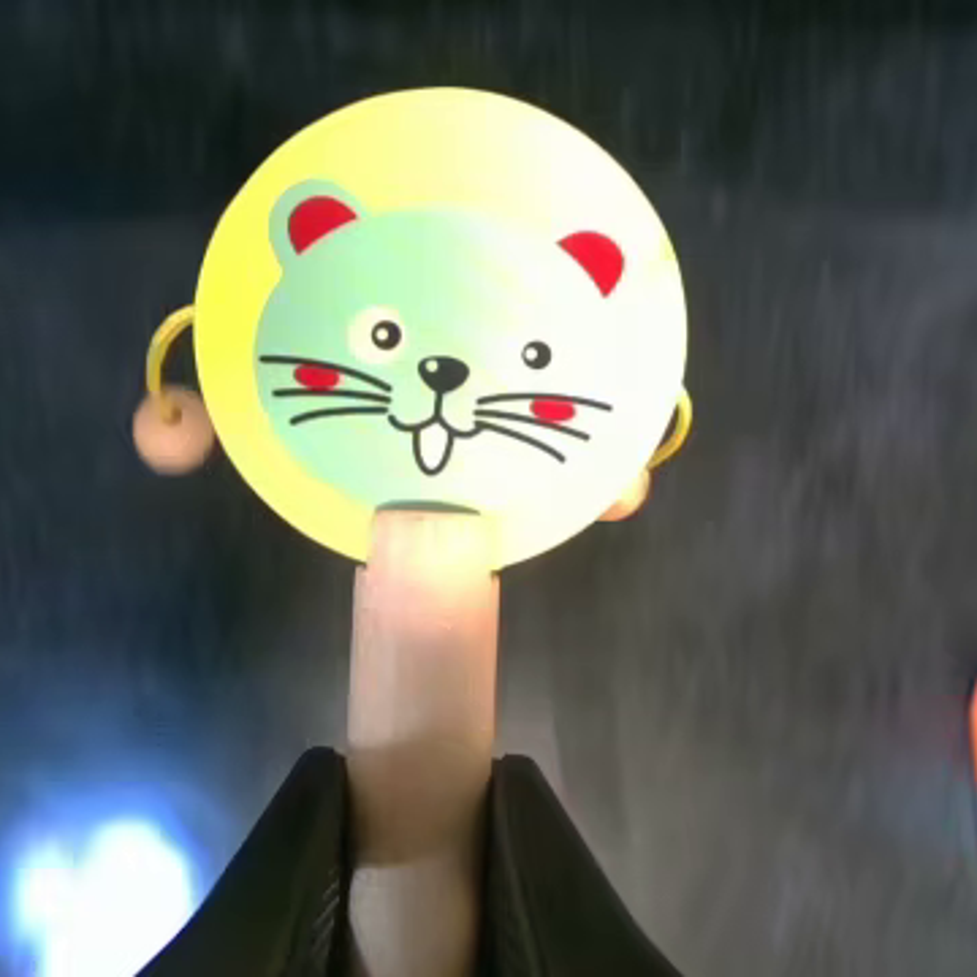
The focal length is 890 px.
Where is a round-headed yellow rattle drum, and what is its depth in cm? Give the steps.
Location: (435, 321)
Endpoints: (345, 551), (544, 114)
Size in the image = sqrt((544 - 345)^2 + (551 - 114)^2) = 480 px
Real size ≈ 4.5 cm
Depth = focal length * real size / size in the image = 890 * 4.5 / 480 = 8.3 cm
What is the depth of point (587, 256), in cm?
8.2
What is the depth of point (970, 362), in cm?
28.2
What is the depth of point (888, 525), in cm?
27.1
